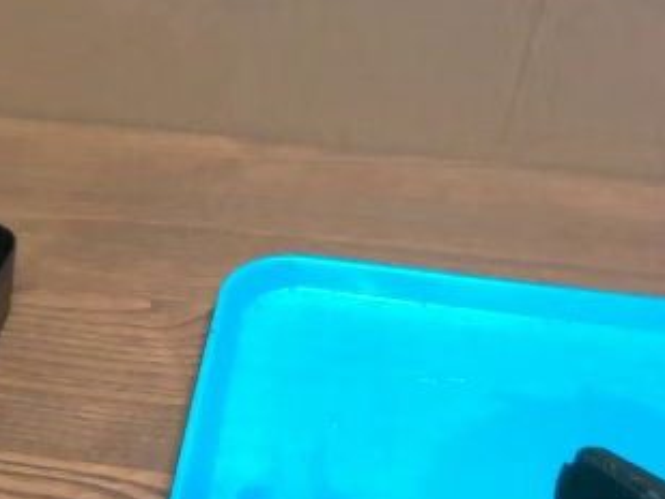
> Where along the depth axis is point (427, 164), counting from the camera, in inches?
about 24.2 in
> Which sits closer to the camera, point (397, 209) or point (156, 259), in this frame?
point (156, 259)
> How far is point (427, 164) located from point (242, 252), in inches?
about 8.9 in
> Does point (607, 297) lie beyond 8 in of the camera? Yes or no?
yes
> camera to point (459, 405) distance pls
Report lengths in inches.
about 14.2 in
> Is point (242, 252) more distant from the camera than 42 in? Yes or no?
no
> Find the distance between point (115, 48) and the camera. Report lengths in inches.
about 22.9 in
